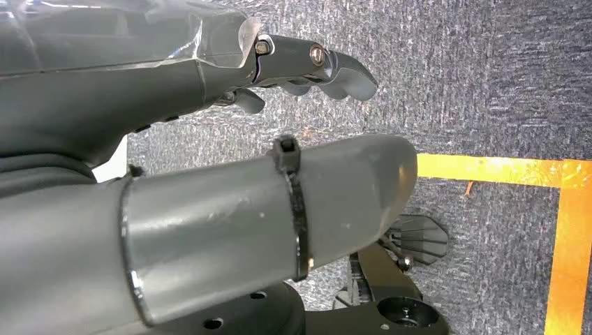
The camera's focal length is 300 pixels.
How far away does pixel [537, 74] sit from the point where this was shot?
19.6 in
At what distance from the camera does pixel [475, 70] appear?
21.3 in
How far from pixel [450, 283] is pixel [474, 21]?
19.3 in
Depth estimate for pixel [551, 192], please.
19.5 in
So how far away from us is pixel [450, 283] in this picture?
22.7 in
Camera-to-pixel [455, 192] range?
22.3 in
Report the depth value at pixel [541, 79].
19.5 in
